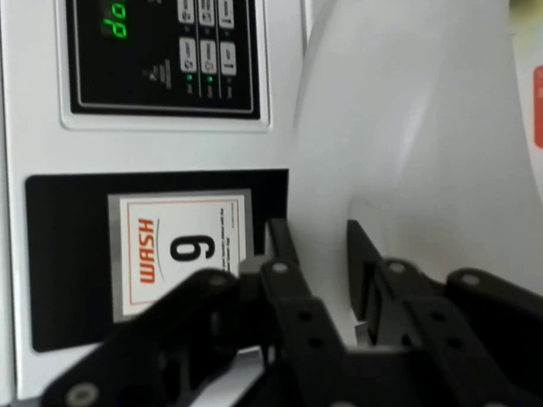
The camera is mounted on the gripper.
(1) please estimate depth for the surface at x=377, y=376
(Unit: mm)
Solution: It's about 91 millimeters away.
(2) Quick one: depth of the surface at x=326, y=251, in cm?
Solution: About 16.1 centimeters.
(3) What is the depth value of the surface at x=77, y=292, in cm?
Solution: The camera is 25.9 centimeters from the surface at x=77, y=292.
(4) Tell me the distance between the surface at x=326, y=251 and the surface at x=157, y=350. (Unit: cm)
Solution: Best guess: 8.4 centimeters.
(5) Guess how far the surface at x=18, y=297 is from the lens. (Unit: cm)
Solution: Maybe 24.6 centimeters.
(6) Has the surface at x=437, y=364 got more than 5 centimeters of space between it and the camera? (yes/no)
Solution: yes
